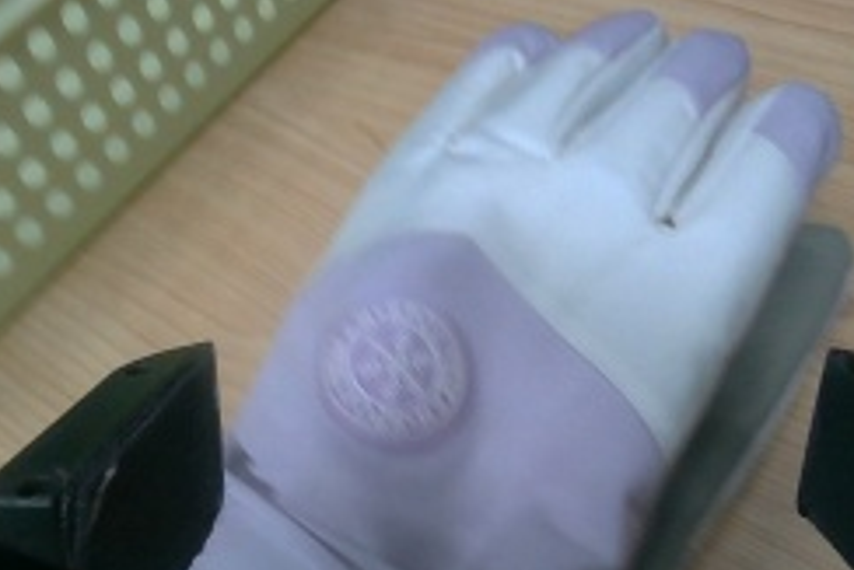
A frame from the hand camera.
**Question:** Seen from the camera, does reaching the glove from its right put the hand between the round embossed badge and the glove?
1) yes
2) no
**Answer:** 2

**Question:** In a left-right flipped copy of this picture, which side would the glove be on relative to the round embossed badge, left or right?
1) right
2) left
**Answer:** 2

